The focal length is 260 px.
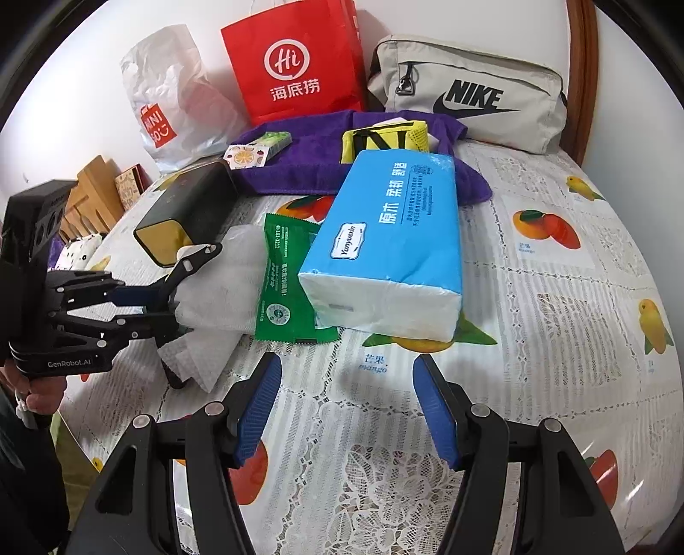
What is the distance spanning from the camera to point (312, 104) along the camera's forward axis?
1.287 ft

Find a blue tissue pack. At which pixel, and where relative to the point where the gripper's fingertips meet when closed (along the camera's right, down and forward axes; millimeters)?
(385, 252), offset (19, -56, 6)

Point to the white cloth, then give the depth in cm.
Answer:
(227, 290), 17.4 cm

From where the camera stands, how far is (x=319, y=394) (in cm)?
15.1

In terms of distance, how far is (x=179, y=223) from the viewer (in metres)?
0.203

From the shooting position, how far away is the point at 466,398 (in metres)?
0.082

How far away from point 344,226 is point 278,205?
162mm

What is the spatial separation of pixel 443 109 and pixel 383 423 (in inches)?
16.75

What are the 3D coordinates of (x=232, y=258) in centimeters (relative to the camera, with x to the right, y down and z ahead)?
(-8.8, -2.4, 18.8)

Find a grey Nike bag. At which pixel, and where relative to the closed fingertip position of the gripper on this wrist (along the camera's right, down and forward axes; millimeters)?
(470, 94), offset (189, -338, 160)

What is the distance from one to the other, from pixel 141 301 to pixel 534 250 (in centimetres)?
34.9

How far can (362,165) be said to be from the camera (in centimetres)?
20.0

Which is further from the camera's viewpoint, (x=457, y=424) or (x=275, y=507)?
(x=275, y=507)

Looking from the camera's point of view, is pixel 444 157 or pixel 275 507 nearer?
pixel 275 507

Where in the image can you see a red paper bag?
[295, 60]

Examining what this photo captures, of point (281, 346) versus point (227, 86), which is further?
point (227, 86)

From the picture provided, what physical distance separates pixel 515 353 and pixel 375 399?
0.097 meters

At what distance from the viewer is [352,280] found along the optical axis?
0.433 feet

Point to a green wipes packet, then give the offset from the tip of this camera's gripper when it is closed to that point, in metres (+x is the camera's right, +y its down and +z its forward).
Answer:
(287, 290), offset (-0.044, -0.036, 0.056)

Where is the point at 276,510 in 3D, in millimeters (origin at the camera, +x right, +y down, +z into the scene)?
(-40, 126, 108)

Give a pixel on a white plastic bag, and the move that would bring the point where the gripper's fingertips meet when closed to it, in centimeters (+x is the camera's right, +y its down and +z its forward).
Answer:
(171,103), offset (-32.3, -38.0, 17.9)

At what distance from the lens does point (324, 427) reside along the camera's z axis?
0.138 m

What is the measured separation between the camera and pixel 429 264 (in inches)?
5.06
